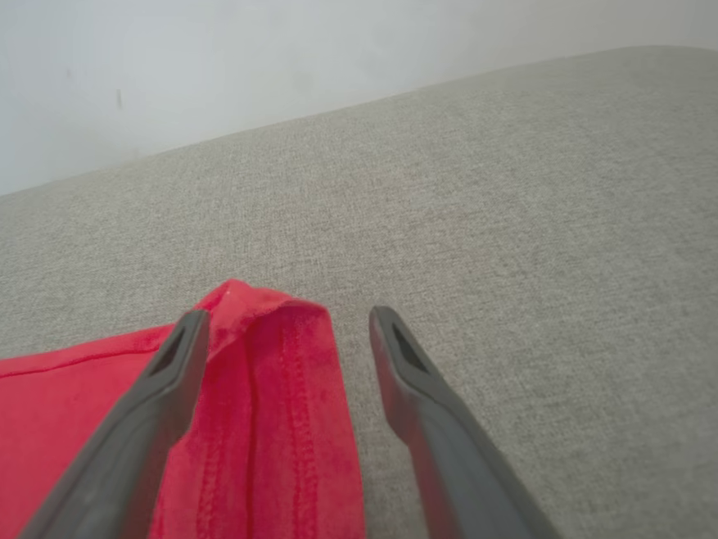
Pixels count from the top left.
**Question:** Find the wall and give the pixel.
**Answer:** 24,83

